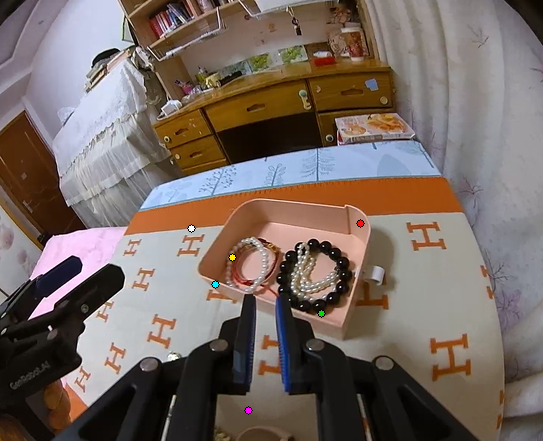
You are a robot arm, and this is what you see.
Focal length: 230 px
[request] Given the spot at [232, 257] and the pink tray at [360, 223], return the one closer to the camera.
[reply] That would be the pink tray at [360, 223].
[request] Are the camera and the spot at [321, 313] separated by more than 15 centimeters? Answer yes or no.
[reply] yes
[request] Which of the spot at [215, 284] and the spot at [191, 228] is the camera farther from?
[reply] The spot at [191, 228] sits farther back.
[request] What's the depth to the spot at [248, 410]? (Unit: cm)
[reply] It's 16.4 centimeters away.
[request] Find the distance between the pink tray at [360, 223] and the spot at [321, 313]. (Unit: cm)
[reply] 10.7 centimeters
